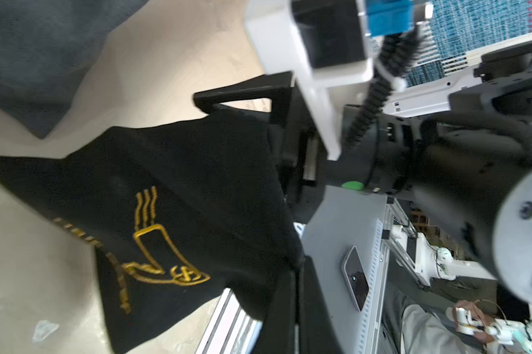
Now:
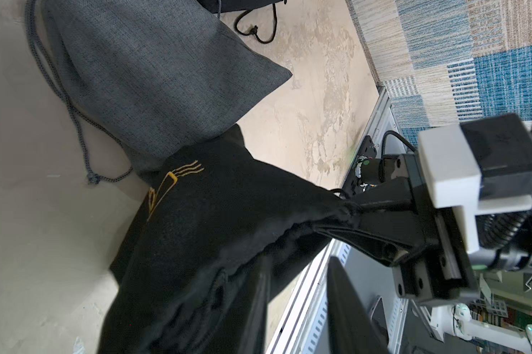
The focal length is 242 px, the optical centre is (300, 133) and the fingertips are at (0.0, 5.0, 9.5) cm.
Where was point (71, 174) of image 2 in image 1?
out of view
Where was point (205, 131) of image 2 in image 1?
[61, 41]
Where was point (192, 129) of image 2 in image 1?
[40, 39]
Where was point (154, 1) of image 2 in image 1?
out of view
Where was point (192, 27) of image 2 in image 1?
out of view
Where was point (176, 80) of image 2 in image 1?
out of view
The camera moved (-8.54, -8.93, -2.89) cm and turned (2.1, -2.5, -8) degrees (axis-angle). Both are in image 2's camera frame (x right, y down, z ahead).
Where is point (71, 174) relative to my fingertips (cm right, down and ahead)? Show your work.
Match in image 1: out of view, so can't triangulate
Estimated depth ≈ 22.3 cm
Right of the camera ≈ -21.2 cm
Down from the camera ≈ 3.6 cm
Offset = (right, down, depth) − fingertips = (-21.2, 3.6, 22.3) − (0.0, 5.0, 9.5) = (-21.2, -1.4, 12.8) cm
Would closing now pinch that exact spot? no
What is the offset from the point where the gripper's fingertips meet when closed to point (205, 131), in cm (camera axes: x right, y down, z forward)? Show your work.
Match in image 1: (61, 41)
Lens distortion: small
Corrected for the turn = (61, 41) rotated by (-2.1, 2.5, 8) degrees = (98, 25)
Parallax in x = 98 − 205 = -107 px
Pixels from centre = 98 − 300 = -202 px
Depth = (focal length × move right − pixels from centre × move ahead) / parallax = (242 × (-8.54) − (-202) × (-2.89)) / (-107) = (-2066.68 − 583.78) / (-107) = -2650.46 / (-107) = 24.8 cm
Right of the camera = (x − centre x) × depth / focal length = (205 − 300) × 24.8 / 242 = -9.7 cm
Down from the camera = (y − centre y) × depth / focal length = (131 − 133) × 24.8 / 242 = -0.2 cm
Offset = (right, down, depth) − fingertips = (-9.7, -0.2, 24.8) − (0.0, 5.0, 9.5) = (-9.7, -5.2, 15.3) cm
Would closing now pinch that exact spot? no
